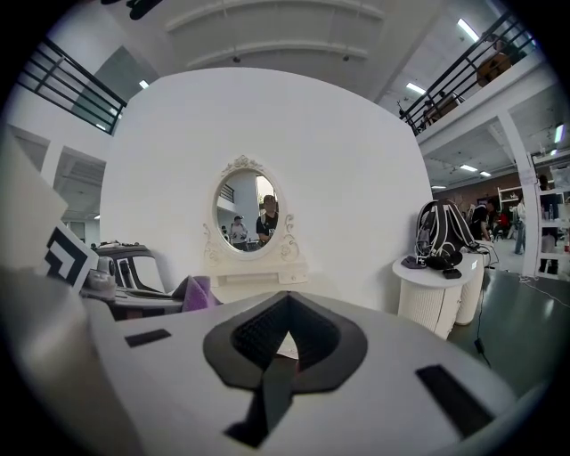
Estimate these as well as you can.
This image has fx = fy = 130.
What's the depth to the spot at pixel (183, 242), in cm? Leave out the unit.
84.3

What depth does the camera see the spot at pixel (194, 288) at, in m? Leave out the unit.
0.131

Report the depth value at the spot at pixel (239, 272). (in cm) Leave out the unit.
76.9

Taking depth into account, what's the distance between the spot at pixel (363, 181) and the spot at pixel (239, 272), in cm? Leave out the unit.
105.0

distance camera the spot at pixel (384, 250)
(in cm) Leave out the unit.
88.3

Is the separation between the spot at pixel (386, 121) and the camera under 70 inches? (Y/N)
Y

